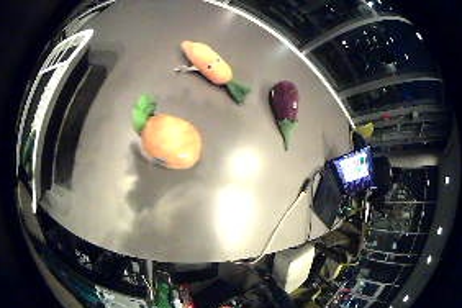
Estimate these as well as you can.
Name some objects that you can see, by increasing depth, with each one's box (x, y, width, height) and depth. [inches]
1. orange plush vegetable: [133, 95, 69, 74]; 6.4 in
2. orange plush vegetable: [175, 41, 76, 62]; 8.4 in
3. purple plush eggplant: [270, 80, 30, 71]; 11.8 in

